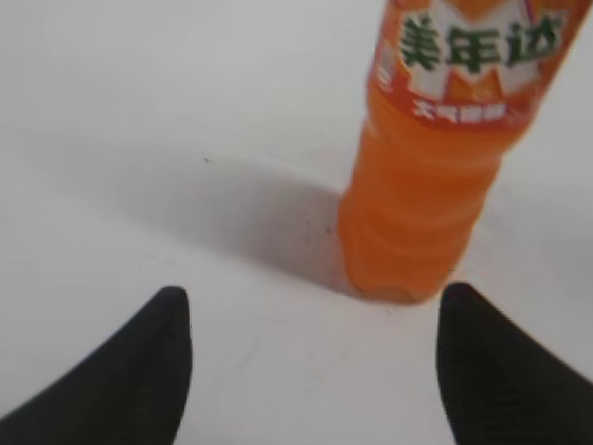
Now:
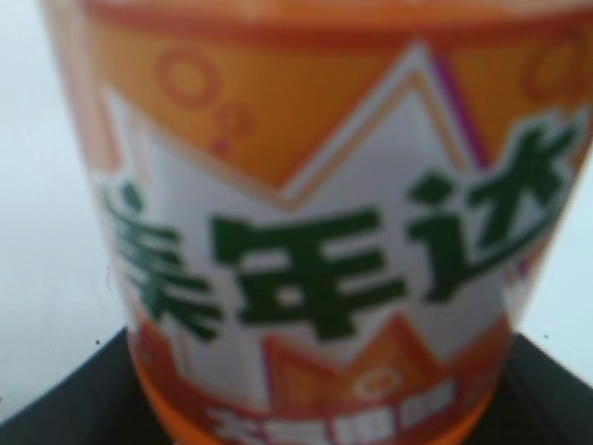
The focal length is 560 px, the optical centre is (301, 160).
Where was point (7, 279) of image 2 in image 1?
[316, 7]
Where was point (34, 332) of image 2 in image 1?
[335, 33]
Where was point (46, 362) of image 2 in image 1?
[342, 46]
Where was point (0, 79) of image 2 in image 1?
out of view
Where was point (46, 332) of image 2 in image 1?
[341, 34]
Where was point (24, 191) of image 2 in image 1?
out of view
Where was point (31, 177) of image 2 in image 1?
out of view
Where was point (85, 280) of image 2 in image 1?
[359, 17]
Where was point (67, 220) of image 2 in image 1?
out of view
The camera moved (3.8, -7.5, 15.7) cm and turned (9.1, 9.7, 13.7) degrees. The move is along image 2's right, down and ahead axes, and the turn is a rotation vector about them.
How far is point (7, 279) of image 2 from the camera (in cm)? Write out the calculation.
In image 1: (316, 7)
Lens distortion: small
Without the rotation = (316, 7) rotated by (-9.1, -9.7, -13.7) degrees = (196, 109)
Disparity in x = 196 − 7 = 189 px
Pixels from centre = 196 − 301 = -105 px
Depth = (focal length × move right − pixels from centre × move ahead) / disparity = (560 × 3.8 − (-105) × 15.7) / 189 = (2128 − (-1648.5)) / 189 = 3776.5 / 189 = 20.0 cm
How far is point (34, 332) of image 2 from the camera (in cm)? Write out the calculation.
In image 1: (335, 33)
Lens distortion: small
Without the rotation = (335, 33) rotated by (-9.1, -9.7, -13.7) degrees = (221, 130)
Disparity in y = 130 − 332 = -202 px
Pixels from centre = 130 − 160 = -30 px
Depth = (focal length × move down − pixels from centre × move ahead) / disparity = (560 × (-7.5) − (-30) × 15.7) / (-202) = (-4200 − (-471)) / (-202) = -3729 / (-202) = 18.5 cm
